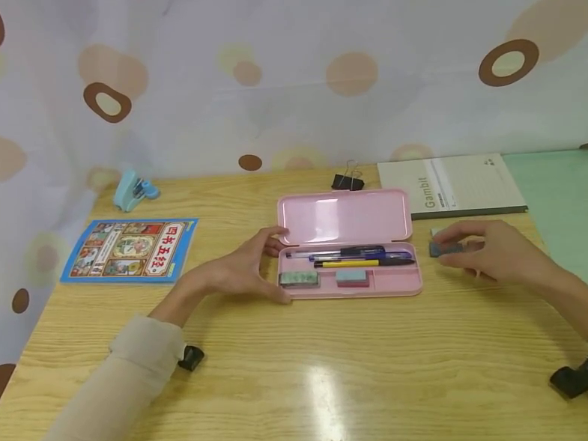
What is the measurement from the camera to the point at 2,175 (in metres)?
0.53

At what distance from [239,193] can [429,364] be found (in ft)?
1.44

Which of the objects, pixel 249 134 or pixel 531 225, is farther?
pixel 249 134

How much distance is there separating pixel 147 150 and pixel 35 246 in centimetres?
25.8

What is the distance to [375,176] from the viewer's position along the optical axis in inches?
26.08

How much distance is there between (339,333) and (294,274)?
108 millimetres

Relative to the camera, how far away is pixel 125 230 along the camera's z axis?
64.5cm

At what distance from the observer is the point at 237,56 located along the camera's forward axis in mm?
522

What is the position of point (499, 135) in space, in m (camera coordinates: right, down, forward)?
(0.339, -0.155, 0.621)

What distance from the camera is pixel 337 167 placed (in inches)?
26.71

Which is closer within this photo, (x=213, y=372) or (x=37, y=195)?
(x=213, y=372)

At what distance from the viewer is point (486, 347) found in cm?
45.0

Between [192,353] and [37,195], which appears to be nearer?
[192,353]

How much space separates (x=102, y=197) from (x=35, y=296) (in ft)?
0.77

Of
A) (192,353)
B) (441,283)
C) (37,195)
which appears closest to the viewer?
(192,353)

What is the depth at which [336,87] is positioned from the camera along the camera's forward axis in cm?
56.0

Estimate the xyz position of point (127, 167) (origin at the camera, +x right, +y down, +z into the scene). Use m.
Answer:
(-0.313, -0.110, 0.697)

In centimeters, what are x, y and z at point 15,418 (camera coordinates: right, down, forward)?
(-36.0, 28.4, 46.6)

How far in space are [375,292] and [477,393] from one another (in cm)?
17.1

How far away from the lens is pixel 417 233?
0.58 metres

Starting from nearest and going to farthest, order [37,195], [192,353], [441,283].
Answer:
[192,353]
[441,283]
[37,195]

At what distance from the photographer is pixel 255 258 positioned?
1.667 feet

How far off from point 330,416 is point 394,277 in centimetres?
21.4
